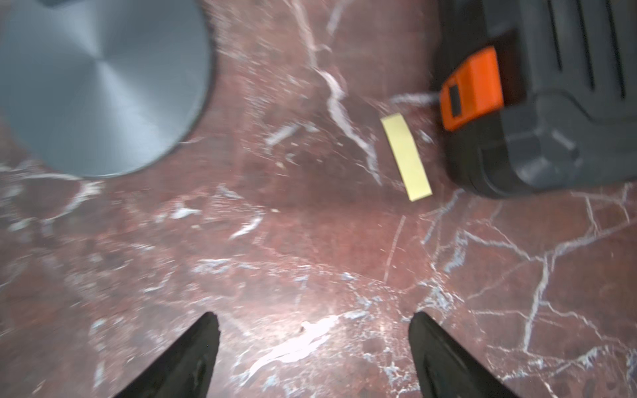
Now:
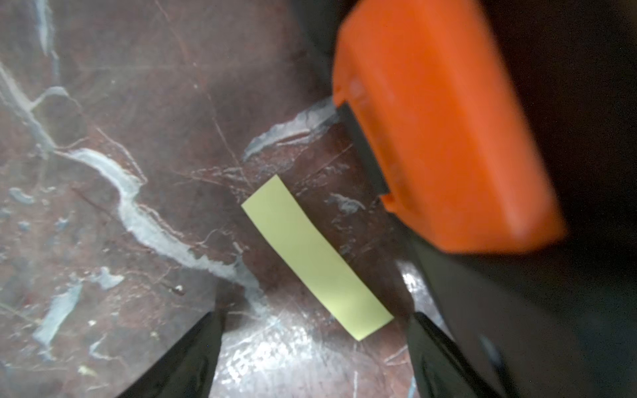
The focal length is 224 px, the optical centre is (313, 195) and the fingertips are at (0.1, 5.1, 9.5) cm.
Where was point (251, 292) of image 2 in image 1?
[371, 159]
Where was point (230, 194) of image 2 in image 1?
[378, 113]
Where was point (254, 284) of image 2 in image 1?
[374, 156]
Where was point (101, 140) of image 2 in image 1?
[335, 72]
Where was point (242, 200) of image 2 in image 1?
[381, 117]
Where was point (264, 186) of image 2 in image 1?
[393, 116]
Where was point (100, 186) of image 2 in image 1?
[326, 89]
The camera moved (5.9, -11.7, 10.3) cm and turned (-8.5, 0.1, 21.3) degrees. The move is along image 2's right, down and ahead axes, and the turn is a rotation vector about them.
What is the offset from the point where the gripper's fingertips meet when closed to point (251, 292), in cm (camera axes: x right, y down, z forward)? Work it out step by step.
In image 1: (371, 159)
Lens distortion: small
Without the rotation = (371, 159) rotated by (8.5, -0.1, -21.3) degrees = (349, 105)
Disparity in y = 105 - 292 = -187 px
Pixels from centre = 105 - 195 = -90 px
Depth = (focal length * move down - pixels from centre * move ahead) / disparity = (224 * (-11.7) - (-90) * 10.3) / (-187) = (-2620.8 - (-927)) / (-187) = -1693.8 / (-187) = 9.1 cm
Right of the camera ≈ -2.5 cm
Down from the camera ≈ 3.7 cm
Offset = (right, down, depth) - fingertips = (-2.5, 3.7, 9.1) - (0.1, 5.1, 9.5) = (-2.6, -1.4, -0.4) cm
Is that point where the fingertips would close? maybe
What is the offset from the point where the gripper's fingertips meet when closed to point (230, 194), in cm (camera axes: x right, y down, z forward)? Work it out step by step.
In image 1: (378, 113)
Lens distortion: small
Without the rotation = (378, 113) rotated by (8.5, -0.1, -21.3) degrees = (339, 54)
Disparity in y = 54 - 194 = -140 px
Pixels from centre = 54 - 195 = -141 px
Depth = (focal length * move down - pixels from centre * move ahead) / disparity = (224 * (-11.7) - (-141) * 10.3) / (-140) = (-2620.8 - (-1452.3)) / (-140) = -1168.5 / (-140) = 8.3 cm
Right of the camera = (x - centre x) * depth / focal length = (230 - 313) * 8.3 / 224 = -3.1 cm
Down from the camera = (y - centre y) * depth / focal length = (194 - 195) * 8.3 / 224 = 0.0 cm
Offset = (right, down, depth) - fingertips = (-3.1, 0.0, 8.3) - (0.1, 5.1, 9.5) = (-3.2, -5.1, -1.2) cm
Is that point where the fingertips would close? no
